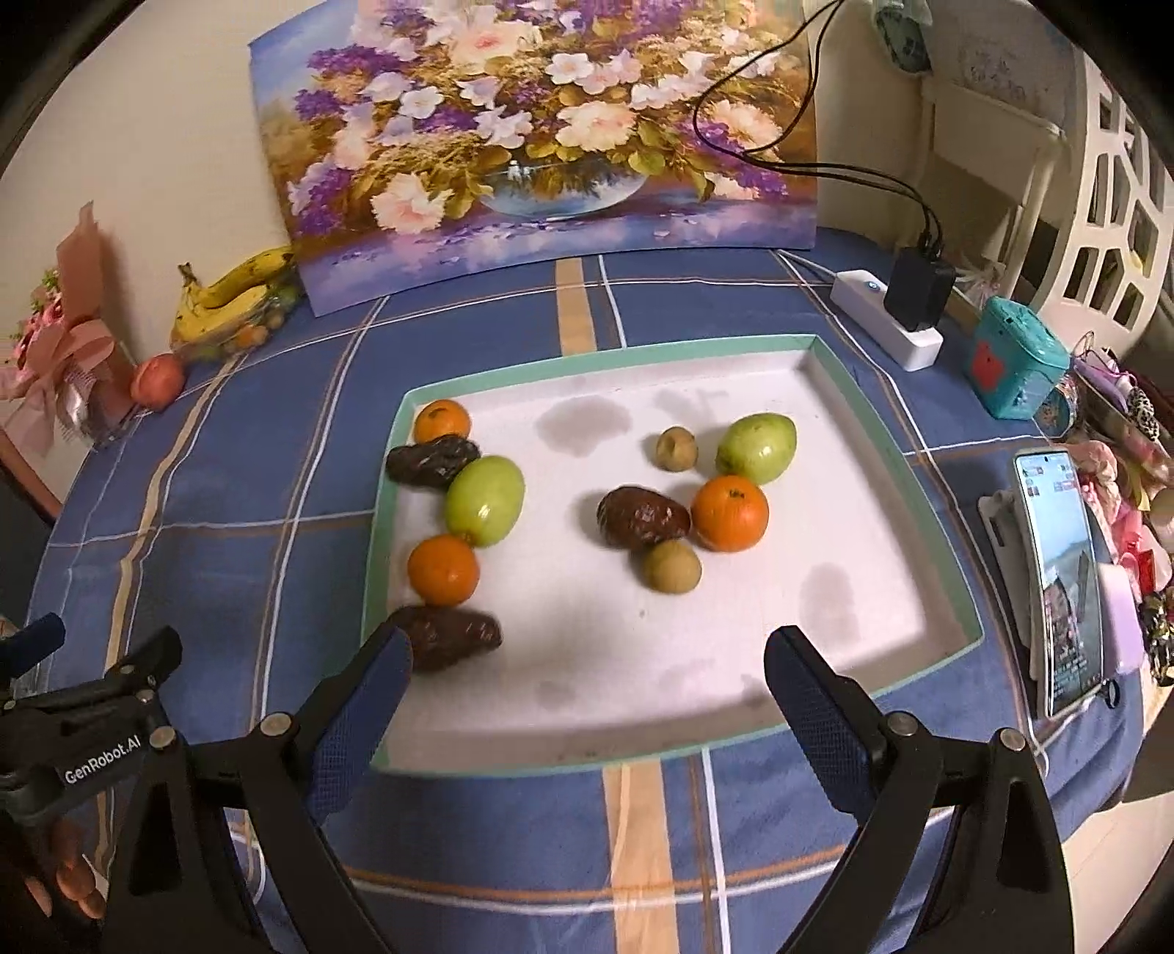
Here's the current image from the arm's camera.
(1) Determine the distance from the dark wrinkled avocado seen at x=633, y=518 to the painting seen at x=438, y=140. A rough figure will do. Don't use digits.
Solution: Sixteen inches.
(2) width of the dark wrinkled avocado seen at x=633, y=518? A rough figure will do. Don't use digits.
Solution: One inch.
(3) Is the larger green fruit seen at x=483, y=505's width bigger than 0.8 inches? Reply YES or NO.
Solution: YES.
